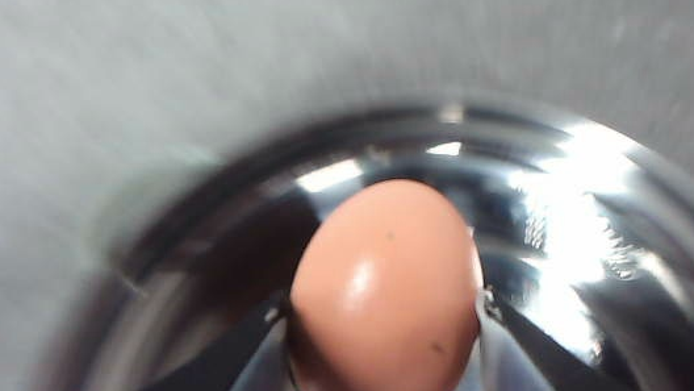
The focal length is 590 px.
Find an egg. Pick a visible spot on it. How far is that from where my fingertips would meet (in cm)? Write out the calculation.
Where the fingertips would meet: pixel (384, 307), depth ≈ 13.4 cm
Egg: pixel (387, 303), depth ≈ 11.3 cm
Forward = object depth − fingertip depth = 11.3 − 13.4 = -2.1 cm
Right of the fingertips ≈ 0.0 cm
Down from the fingertips ≈ -0.5 cm
Distance = √(forward² + right² + down²) = √((-2.1)² + 0.0² + (-0.5)²) = 2.2 cm
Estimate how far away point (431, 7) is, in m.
0.463
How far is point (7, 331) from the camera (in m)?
0.369
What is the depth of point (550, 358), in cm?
10.0
